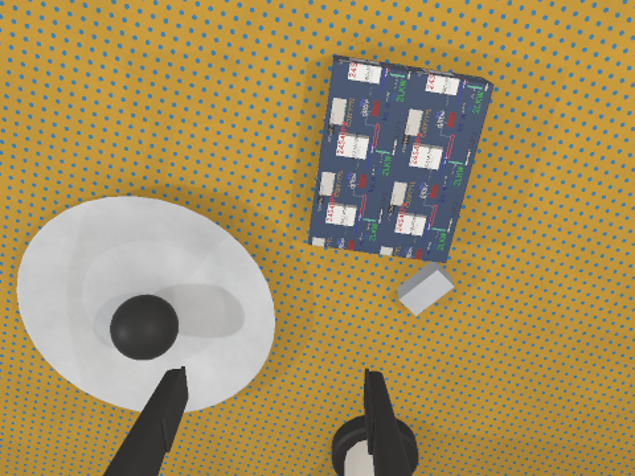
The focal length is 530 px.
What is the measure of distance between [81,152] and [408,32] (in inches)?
10.79

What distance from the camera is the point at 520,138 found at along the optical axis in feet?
1.358

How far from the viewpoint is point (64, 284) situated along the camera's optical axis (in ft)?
1.555

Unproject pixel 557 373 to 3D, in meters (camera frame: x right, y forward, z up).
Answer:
(0.235, 0.510, -0.132)

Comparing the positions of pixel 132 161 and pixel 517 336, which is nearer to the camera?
pixel 132 161

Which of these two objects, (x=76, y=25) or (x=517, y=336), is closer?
(x=76, y=25)

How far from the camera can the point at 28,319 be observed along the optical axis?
476 millimetres

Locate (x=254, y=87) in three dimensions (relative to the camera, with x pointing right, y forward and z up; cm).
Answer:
(-4.8, 40.4, 11.5)

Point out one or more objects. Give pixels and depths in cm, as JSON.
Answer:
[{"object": "plate", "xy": [162, 265], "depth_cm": 46.8}, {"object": "ball", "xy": [144, 327], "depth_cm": 43.6}, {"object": "box", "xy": [396, 158], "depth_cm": 38.7}, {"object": "block", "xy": [425, 287], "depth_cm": 45.2}]

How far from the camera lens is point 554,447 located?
0.551 m

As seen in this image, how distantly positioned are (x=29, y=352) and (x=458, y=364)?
41.7cm

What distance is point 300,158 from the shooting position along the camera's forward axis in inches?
16.80

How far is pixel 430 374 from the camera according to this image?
51.5 centimetres

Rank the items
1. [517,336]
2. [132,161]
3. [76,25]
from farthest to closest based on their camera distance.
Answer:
[517,336], [132,161], [76,25]

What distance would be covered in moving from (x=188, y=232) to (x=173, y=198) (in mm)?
31

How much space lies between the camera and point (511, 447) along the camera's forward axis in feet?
1.814

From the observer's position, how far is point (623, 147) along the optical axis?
1.359 ft

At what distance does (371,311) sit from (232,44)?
258 millimetres
